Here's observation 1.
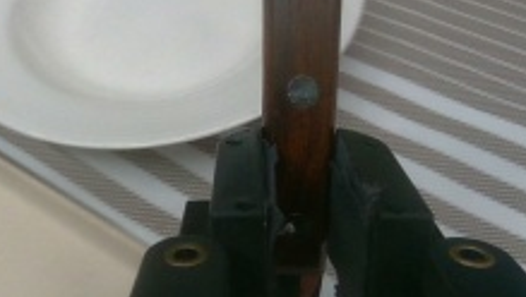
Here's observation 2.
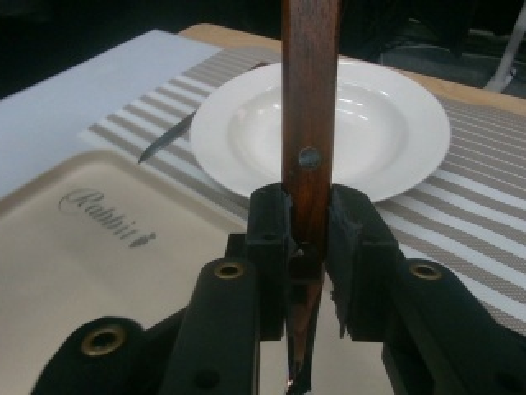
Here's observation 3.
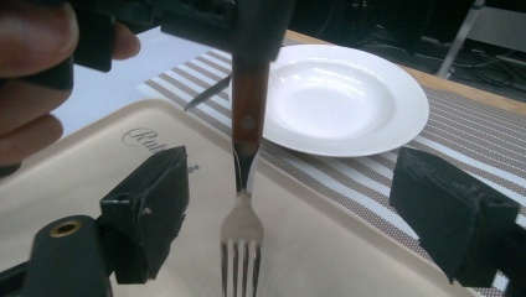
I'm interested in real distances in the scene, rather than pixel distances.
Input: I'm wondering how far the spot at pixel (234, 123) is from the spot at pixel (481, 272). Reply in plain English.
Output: Best guess: 9 cm.
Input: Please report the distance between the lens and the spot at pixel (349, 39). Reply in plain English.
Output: Roughly 172 cm.
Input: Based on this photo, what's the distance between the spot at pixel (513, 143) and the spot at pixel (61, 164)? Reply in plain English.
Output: My estimate is 47 cm.
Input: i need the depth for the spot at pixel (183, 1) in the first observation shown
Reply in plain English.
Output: About 30 cm.
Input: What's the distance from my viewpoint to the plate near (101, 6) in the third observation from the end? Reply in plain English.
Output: Somewhere near 30 cm.
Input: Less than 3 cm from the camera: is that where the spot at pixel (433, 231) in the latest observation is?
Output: No
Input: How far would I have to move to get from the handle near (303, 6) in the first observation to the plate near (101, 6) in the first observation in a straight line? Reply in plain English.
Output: Looks like 24 cm.
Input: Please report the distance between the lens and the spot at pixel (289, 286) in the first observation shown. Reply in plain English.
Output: 9 cm.
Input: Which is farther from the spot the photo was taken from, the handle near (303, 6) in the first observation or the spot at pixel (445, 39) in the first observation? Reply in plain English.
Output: That would be the spot at pixel (445, 39) in the first observation.
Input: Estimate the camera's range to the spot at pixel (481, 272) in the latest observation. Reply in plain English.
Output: Around 6 cm.
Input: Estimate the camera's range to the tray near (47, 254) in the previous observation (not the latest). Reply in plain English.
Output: Looks like 27 cm.
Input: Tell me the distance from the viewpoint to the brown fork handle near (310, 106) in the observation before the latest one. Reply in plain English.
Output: Estimated at 8 cm.
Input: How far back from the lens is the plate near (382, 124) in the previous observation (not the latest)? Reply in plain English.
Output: Looks like 32 cm.
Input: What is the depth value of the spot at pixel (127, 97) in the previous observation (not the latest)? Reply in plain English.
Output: Close to 42 cm.
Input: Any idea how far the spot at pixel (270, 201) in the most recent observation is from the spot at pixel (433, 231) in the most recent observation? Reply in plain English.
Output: Somewhere around 17 cm.
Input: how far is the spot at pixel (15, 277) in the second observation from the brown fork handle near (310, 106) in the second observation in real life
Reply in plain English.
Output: Looks like 26 cm.
